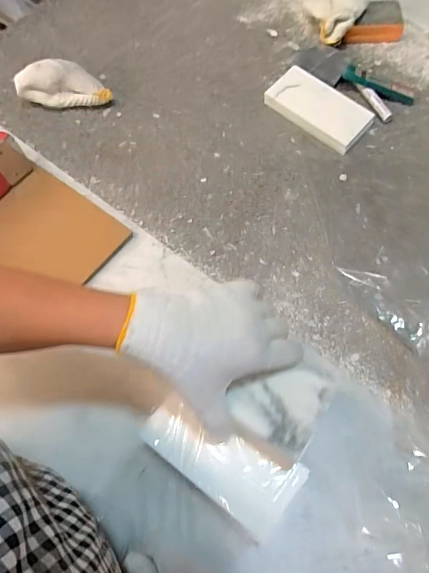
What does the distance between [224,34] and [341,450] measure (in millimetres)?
658

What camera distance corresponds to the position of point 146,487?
412 mm

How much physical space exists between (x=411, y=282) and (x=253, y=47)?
0.464 metres

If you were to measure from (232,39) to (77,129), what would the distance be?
0.295 metres

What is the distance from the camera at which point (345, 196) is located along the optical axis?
0.582 meters

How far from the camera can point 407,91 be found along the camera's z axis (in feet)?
2.122

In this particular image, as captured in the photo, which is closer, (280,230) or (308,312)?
(308,312)

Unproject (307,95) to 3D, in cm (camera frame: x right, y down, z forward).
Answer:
(13.9, -28.2, 62.9)

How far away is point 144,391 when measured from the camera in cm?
45.6

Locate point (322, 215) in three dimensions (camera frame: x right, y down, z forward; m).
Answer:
(0.151, -0.097, 0.569)

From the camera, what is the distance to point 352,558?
37.6 cm

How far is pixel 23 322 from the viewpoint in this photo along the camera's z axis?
12.14 inches

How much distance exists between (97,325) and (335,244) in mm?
356

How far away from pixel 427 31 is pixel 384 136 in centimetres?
24.9

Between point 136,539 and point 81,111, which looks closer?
point 136,539

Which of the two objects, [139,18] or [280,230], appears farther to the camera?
[139,18]

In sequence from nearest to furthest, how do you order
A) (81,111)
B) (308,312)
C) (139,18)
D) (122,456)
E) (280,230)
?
(122,456) < (308,312) < (280,230) < (81,111) < (139,18)

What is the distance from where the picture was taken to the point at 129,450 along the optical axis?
43.1cm

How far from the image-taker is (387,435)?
1.409 ft

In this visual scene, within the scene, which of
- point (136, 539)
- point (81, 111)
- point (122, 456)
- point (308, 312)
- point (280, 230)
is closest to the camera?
point (136, 539)

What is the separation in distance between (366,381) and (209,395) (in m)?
0.232

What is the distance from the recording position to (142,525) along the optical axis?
39.4 centimetres

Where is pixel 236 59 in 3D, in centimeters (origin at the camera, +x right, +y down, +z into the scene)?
(3.6, -35.5, 67.8)
